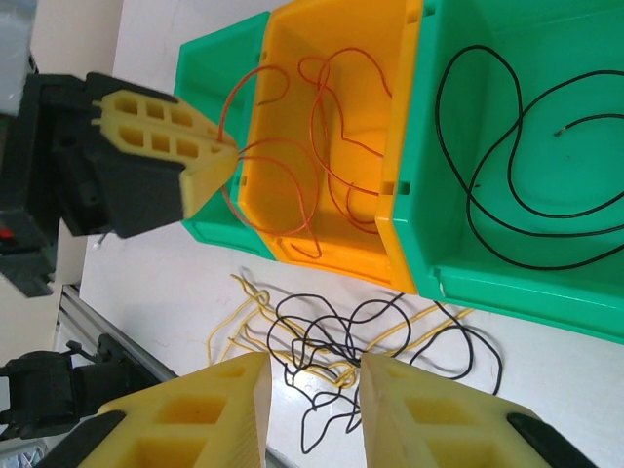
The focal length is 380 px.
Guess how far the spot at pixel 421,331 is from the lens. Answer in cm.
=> 25.8 centimeters
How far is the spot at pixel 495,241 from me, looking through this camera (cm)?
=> 22.6 centimeters
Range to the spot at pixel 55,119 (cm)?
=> 15.4 centimeters
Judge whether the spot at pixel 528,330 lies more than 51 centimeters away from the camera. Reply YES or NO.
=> NO
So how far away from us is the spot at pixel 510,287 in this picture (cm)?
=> 18.4 centimeters
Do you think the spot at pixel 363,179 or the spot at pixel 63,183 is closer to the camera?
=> The spot at pixel 63,183
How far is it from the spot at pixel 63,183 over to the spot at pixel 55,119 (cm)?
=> 2.6 centimeters
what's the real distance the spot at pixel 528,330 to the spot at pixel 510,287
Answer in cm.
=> 5.1 centimeters
